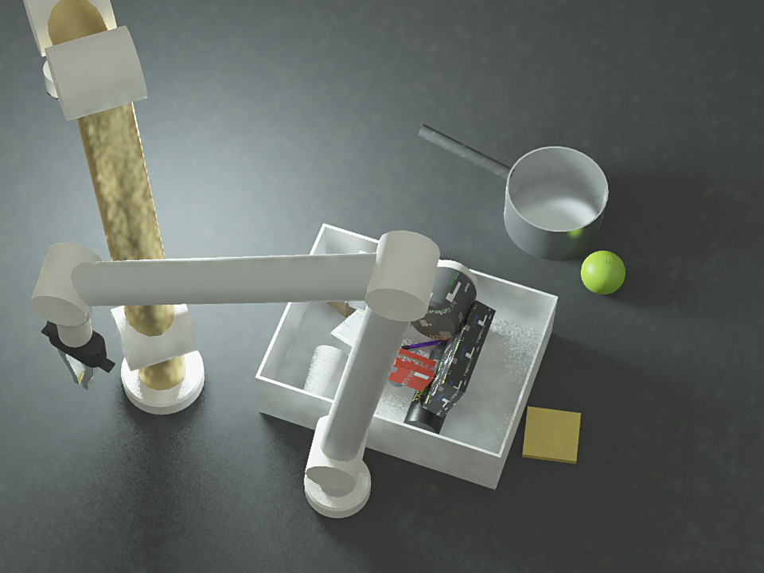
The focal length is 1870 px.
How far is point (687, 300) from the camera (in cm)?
312.6
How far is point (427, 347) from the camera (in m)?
3.07
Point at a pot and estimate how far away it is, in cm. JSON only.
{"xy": [543, 196], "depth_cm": 322.1}
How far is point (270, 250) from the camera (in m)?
3.17
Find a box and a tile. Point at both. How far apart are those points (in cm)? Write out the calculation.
Box: at (412, 370), depth ≈ 292.7 cm
Tile: at (551, 434), depth ≈ 298.8 cm
Offset across the image ≈ 24.7 cm
Depth offset = 298.8 - 292.7 = 6.1 cm
Straight-line distance = √(offset across the image² + depth offset²) = √(24.7² + 6.1²) = 25.4 cm
